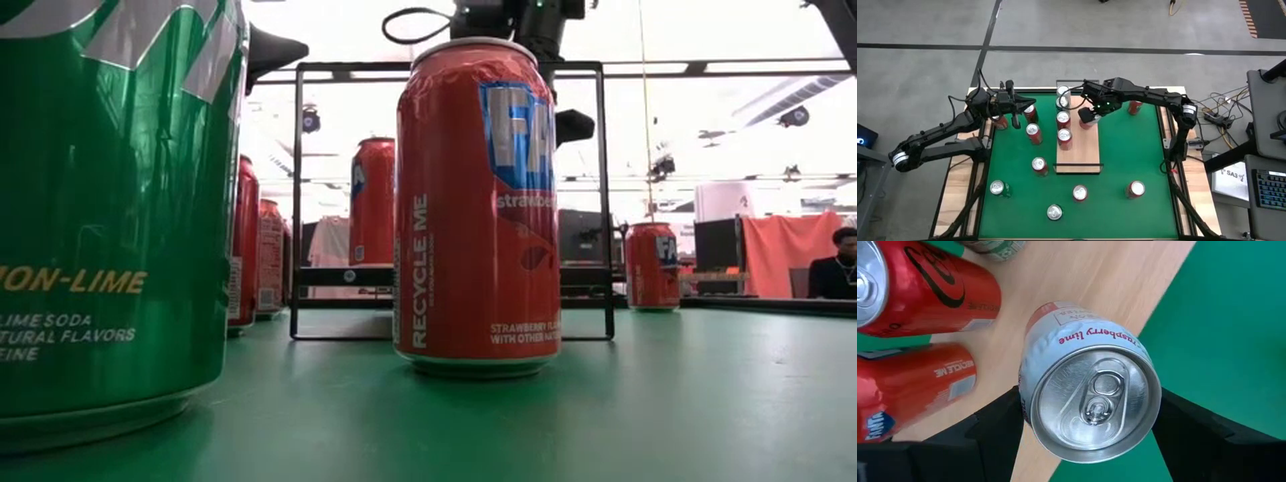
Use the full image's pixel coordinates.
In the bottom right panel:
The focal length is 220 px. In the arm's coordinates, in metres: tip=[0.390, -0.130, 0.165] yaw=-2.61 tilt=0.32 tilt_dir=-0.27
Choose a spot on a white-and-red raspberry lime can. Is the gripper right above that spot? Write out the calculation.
White-and-red raspberry lime can: at (1091, 398)
Spot straight below the gripper: (1091, 398)
Error right in the picture ≈ 0.003 m
Error up in the picture ≈ 0.005 m
Picture right, in the arm's axes = (cos(yaw), sin(yaw)) = (cos(-2.61), sin(-2.61)) = (-0.862, -0.507)
Picture up, in the arm's axes = (-sin(yaw), cos(yaw)) = (0.507, -0.862)
Move = error right × picture right + error up × picture up = 0.003 × (-0.862, -0.507) + 0.005 × (0.507, -0.862) = (0.000, -0.006) m
New position = tip + move = (0.390, -0.130) + (0.000, -0.006) = (0.390, -0.136) m
Distance to move = √(0.000² + (-0.006)²) = 0.006 m
Lined up (within 0.02 m)? 0.006 < 0.02, so yes
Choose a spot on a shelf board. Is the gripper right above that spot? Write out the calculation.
Shelf board: at (1126, 281)
Spot straight below the gripper: (1091, 398)
Error right in the picture ≈ 0.017 m
Error up in the picture ≈ 0.080 m
Picture right, in the arm's axes = (cos(yaw), sin(yaw)) = (cos(-2.61), sin(-2.61)) = (-0.862, -0.507)
Picture up, in the arm's axes = (-sin(yaw), cos(yaw)) = (0.507, -0.862)
Move = error right × picture right + error up × picture up = 0.017 × (-0.862, -0.507) + 0.080 × (0.507, -0.862) = (0.026, -0.078) m
New position = tip + move = (0.390, -0.130) + (0.026, -0.078) = (0.416, -0.208) m
Distance to move = √(0.026² + (-0.078)²) = 0.082 m
Lined up (within 0.02 m)? 0.082 ≥ 0.02, so no
